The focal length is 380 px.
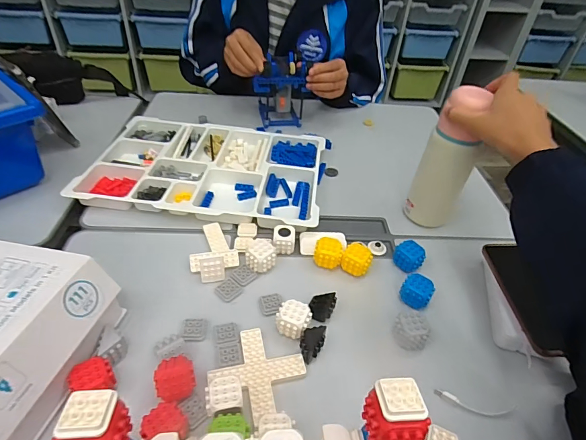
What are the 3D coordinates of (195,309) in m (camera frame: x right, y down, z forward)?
(-0.118, 0.108, 0.458)

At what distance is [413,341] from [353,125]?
54.8 cm

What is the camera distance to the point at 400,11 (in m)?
1.935

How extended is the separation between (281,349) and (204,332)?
3.61 inches

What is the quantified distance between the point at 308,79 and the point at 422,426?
2.129 ft

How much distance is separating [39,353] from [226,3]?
2.711ft

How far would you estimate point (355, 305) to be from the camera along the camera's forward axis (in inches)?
18.86

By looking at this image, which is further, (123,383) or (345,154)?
(345,154)

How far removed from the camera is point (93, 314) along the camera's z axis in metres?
0.383

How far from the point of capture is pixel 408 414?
8.95 inches

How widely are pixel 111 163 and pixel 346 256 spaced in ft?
1.377

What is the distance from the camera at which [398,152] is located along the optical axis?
0.778 metres

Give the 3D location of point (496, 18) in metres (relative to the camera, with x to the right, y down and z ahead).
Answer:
(1.076, -1.066, 1.994)

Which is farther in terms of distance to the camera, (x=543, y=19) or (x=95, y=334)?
(x=543, y=19)

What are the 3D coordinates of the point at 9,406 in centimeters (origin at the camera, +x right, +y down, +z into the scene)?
(-23.0, 15.1, 30.6)

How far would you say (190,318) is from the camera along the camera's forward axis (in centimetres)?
44.6

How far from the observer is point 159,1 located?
184.3 cm

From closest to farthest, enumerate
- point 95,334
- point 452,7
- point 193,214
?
point 95,334 < point 193,214 < point 452,7

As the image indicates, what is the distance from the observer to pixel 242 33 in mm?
721

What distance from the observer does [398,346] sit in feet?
1.438

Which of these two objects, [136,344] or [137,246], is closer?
[136,344]

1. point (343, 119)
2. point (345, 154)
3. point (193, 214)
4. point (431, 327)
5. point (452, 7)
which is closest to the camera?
point (431, 327)

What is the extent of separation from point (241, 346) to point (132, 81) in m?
2.014
